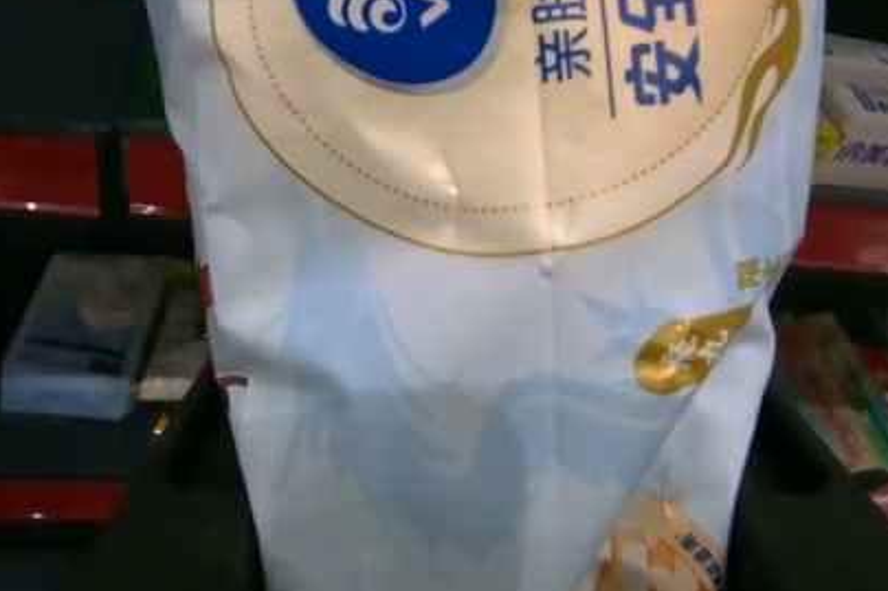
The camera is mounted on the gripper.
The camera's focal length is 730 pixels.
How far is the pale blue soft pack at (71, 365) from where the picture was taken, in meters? It's roughly 0.681 meters from the lens.
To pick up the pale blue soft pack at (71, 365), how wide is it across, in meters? It measures about 0.116 meters.
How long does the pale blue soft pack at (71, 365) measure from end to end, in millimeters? About 170 millimeters, I think.
